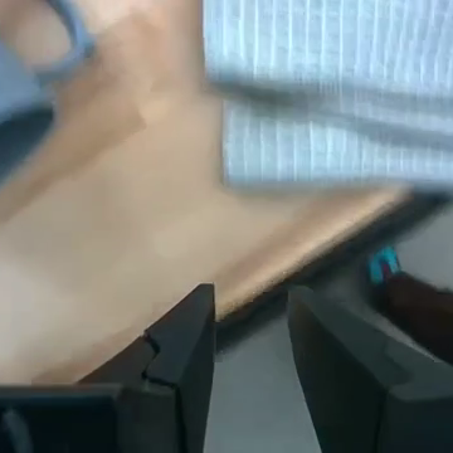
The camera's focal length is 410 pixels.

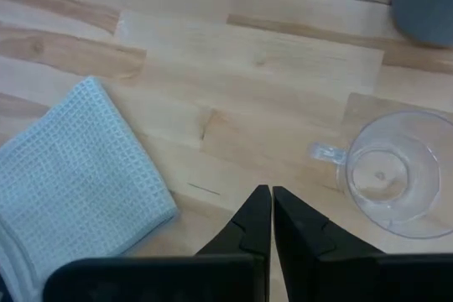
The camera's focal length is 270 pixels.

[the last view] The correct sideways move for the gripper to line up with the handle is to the right.
